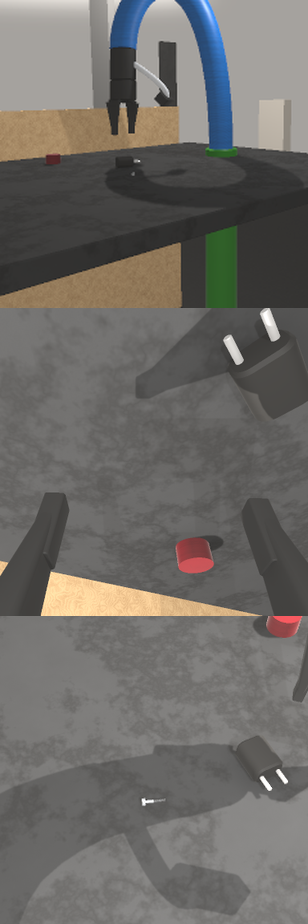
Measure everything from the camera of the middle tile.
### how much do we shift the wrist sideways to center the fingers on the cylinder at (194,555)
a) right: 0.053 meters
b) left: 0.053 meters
a

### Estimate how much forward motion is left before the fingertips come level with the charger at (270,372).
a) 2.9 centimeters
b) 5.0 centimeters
b

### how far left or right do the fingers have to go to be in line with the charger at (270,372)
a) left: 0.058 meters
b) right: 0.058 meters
b

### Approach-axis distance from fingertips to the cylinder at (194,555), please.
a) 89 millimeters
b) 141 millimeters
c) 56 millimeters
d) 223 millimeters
c

